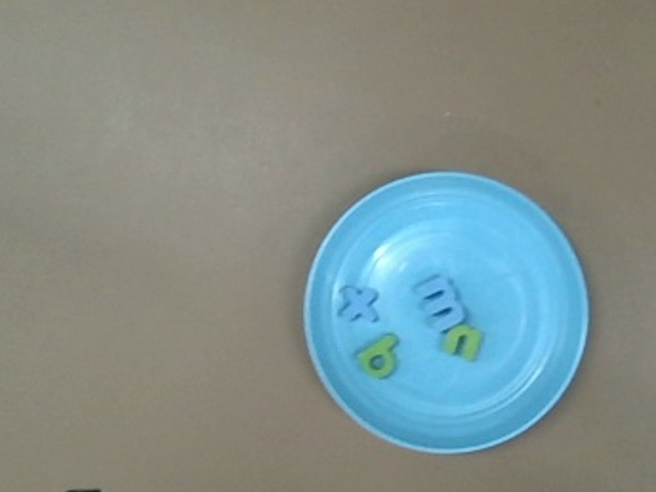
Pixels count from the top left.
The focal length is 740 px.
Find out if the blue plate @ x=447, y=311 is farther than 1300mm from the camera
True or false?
False
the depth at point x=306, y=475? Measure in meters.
Roughly 0.557m from the viewpoint.
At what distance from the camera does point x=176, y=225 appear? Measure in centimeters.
58.1cm or so.
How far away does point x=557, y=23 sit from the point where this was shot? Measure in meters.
0.541m from the camera.
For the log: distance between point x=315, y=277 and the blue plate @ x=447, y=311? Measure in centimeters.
About 9.9cm apart.
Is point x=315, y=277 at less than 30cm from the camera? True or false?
False
